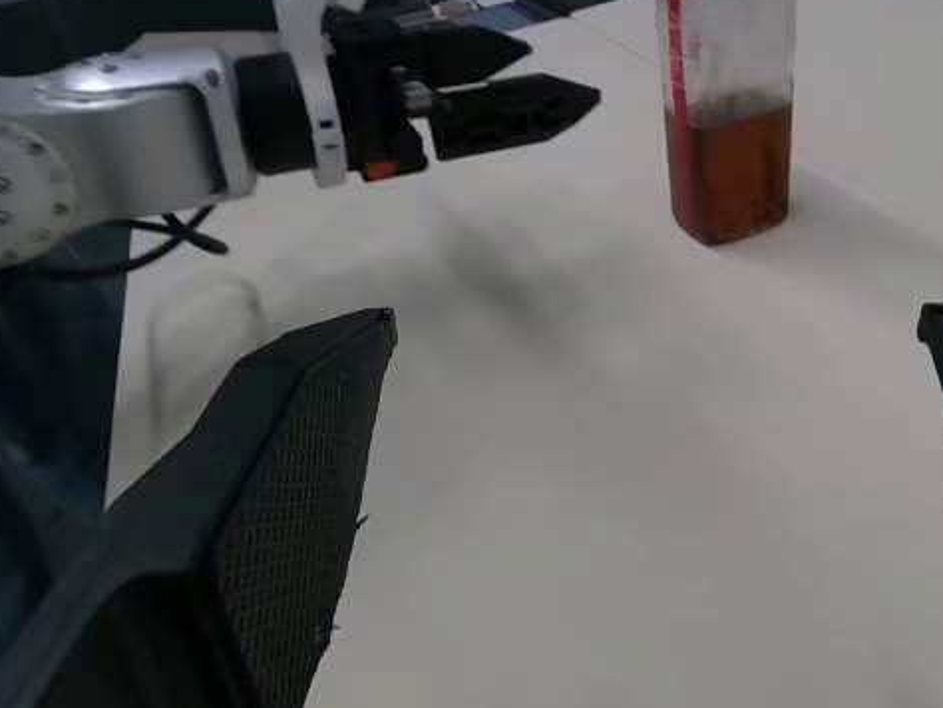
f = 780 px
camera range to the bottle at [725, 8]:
0.315 m
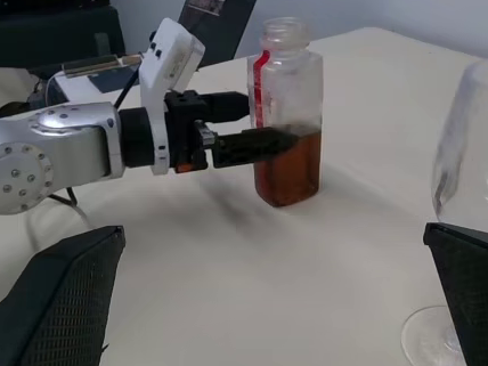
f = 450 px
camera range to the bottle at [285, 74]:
0.326 m
